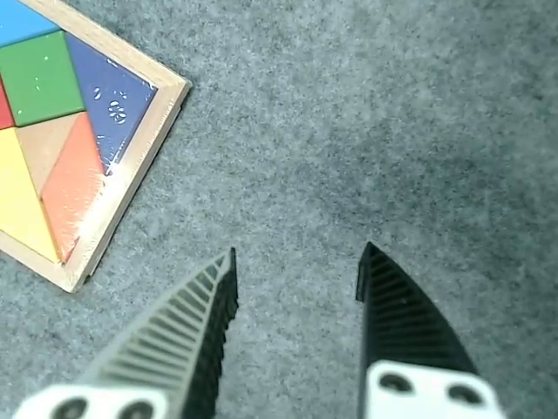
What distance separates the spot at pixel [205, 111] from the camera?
182 millimetres.

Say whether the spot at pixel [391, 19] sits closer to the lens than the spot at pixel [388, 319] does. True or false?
False.

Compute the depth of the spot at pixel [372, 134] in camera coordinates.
179 millimetres.

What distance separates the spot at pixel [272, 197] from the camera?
187 millimetres.

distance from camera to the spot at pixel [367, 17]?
171 millimetres.

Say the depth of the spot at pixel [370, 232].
188 millimetres.

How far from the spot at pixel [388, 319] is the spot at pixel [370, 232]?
97 millimetres.

